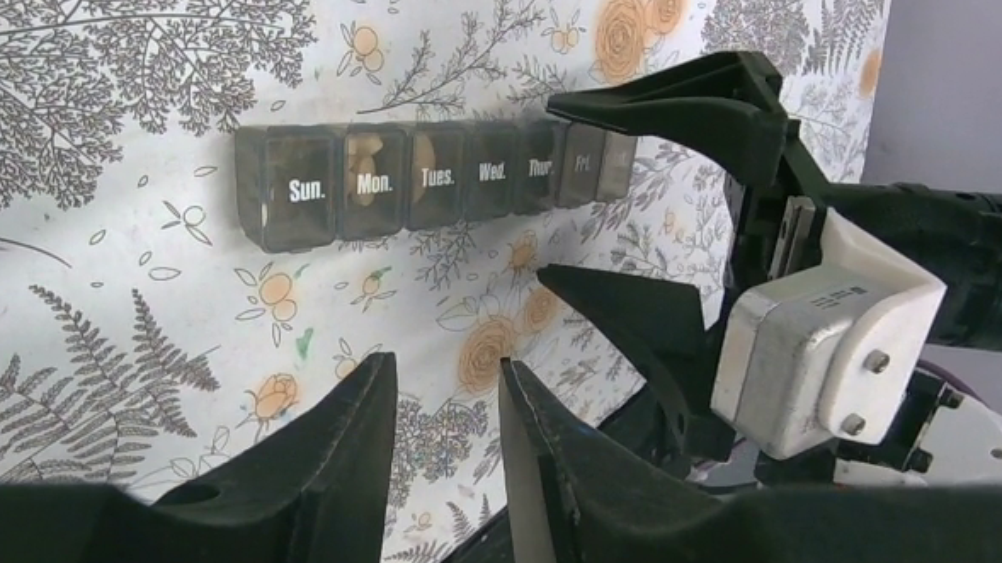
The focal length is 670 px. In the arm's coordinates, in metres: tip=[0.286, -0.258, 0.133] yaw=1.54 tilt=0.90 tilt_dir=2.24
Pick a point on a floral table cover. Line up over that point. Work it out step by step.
Floral table cover: pixel (113, 21)
Spot straight below the gripper: (221, 261)
Offset right in the picture ~ -0.023 m
Offset up in the picture ~ 0.076 m
Picture right, in the arm's axes = (cos(yaw), sin(yaw)) = (cos(1.54), sin(1.54)) = (0.031, 1.000)
Picture up, in the arm's axes = (-sin(yaw), cos(yaw)) = (-1.000, 0.031)
Move = offset right * picture right + offset up * picture up = -0.023 * (0.031, 1.000) + 0.076 * (-1.000, 0.031) = (-0.077, -0.021) m
Target = tip + move = (0.286, -0.258) + (-0.077, -0.021) = (0.209, -0.279) m
Length of the move = sqrt((-0.077)**2 + (-0.021)**2) = 0.080 m
Lined up to begin with (within 0.02 m)? 0.080 >= 0.02, so no
